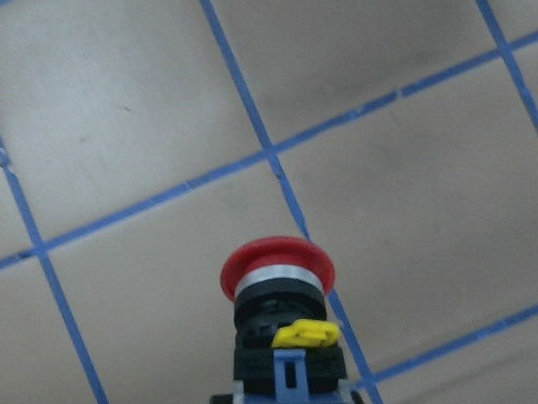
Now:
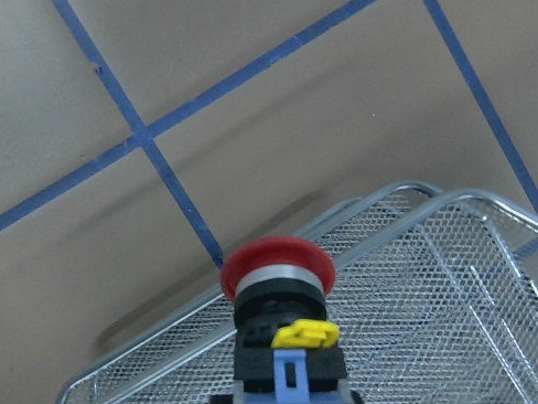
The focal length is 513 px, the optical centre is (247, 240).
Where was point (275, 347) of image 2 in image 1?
moved
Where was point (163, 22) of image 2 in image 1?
[408, 312]
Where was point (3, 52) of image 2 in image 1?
hidden
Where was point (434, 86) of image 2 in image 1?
out of view
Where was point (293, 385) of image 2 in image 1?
moved
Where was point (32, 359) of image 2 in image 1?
out of view
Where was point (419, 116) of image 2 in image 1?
out of view
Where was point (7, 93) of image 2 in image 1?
hidden
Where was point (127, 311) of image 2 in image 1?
out of view
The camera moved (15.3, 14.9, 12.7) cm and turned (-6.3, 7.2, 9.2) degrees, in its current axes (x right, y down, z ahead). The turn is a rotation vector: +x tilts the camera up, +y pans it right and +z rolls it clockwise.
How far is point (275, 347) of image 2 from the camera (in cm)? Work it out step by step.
Same point in image 1: it moved, so can't triangulate
Depth ≈ 13.9 cm
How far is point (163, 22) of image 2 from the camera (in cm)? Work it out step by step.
Same point in image 1: (408, 312)
Lens distortion: small
Corrected for the turn = (408, 312) rotated by (6.3, -7.2, -9.2) degrees = (343, 233)
Shift in y = 233 − 22 = 211 px
Pixels from centre = 233 − 240 = -7 px
Depth = (focal length × move down − pixels from centre × move ahead) ÷ shift = (513 × 14.9 − (-7) × 12.7) ÷ 211 = (7643.7 − (-88.9)) ÷ 211 = 7732.6 ÷ 211 = 36.6 cm
